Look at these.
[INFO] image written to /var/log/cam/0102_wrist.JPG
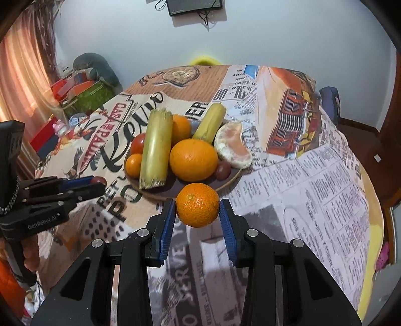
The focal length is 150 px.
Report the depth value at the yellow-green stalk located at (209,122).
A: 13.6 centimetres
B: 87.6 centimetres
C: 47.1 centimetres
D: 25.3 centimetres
D: 25.3 centimetres
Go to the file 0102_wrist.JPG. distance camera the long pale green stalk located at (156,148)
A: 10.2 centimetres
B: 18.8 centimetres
B: 18.8 centimetres
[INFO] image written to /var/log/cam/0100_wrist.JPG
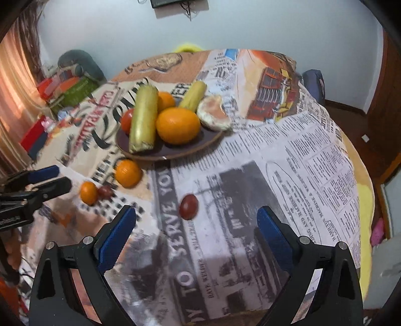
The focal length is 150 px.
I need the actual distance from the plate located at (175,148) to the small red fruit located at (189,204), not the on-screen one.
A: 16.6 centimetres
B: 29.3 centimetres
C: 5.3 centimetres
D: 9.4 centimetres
D: 9.4 centimetres
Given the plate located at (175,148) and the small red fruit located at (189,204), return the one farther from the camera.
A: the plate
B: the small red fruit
A: the plate
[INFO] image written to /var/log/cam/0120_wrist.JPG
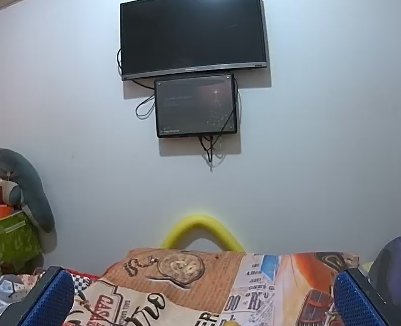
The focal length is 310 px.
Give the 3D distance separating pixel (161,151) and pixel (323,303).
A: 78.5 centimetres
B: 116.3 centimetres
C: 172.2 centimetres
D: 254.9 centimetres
B: 116.3 centimetres
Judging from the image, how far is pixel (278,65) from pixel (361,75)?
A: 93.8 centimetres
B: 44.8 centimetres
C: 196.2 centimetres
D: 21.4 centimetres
B: 44.8 centimetres
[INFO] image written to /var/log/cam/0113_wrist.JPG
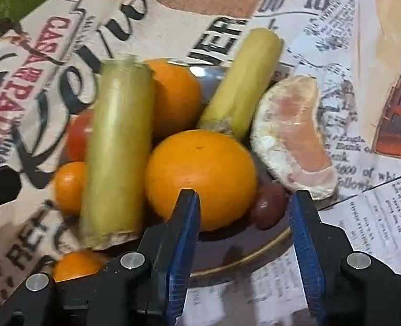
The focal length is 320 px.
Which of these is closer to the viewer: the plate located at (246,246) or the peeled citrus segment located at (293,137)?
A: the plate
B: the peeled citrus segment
A: the plate
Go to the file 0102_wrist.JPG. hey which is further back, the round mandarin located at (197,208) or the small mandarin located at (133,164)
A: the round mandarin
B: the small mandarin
B: the small mandarin
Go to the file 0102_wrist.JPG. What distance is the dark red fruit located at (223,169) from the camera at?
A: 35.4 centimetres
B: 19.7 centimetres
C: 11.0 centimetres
B: 19.7 centimetres
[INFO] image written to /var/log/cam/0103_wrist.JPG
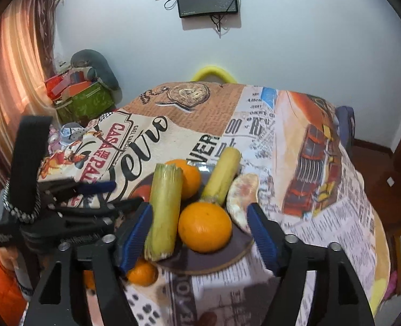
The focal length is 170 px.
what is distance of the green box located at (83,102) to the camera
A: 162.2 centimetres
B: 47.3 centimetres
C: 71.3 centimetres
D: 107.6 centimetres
D: 107.6 centimetres
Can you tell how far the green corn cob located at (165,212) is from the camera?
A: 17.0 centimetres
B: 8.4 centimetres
A: 17.0 centimetres
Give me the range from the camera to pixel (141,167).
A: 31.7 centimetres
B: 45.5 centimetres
A: 31.7 centimetres
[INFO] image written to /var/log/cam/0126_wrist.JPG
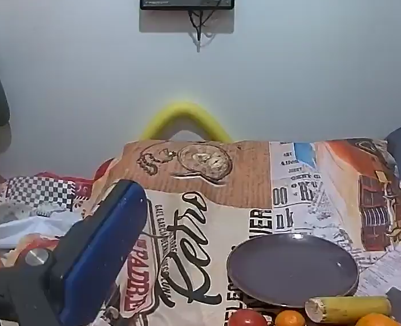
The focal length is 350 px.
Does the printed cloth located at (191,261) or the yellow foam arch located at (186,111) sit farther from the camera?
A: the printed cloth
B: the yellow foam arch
B: the yellow foam arch
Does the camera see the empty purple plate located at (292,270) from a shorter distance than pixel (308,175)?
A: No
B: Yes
B: Yes
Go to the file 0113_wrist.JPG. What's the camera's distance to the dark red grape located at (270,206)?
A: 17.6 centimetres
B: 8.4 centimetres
A: 17.6 centimetres
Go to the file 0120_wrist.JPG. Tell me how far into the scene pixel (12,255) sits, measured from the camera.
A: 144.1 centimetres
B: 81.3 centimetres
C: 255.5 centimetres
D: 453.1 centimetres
A: 144.1 centimetres
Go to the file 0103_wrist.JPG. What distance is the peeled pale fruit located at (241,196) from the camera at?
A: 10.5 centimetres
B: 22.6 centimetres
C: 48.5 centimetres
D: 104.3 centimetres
B: 22.6 centimetres
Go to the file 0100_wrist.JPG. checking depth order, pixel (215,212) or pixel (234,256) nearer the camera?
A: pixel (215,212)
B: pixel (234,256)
B: pixel (234,256)
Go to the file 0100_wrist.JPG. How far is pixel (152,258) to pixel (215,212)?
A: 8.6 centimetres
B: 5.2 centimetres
A: 8.6 centimetres
